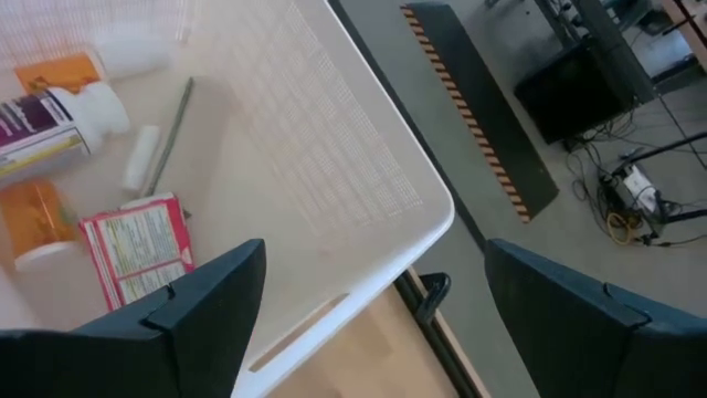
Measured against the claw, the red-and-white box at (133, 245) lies left.
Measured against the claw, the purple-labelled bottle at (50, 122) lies left.
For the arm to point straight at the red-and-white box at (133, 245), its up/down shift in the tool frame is 9.4 cm down.
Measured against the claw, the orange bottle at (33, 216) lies left.
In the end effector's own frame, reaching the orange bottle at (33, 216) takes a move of 27.8 cm left, 6.3 cm down and 17.7 cm forward.
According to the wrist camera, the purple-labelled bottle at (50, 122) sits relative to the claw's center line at 1.0 cm up.
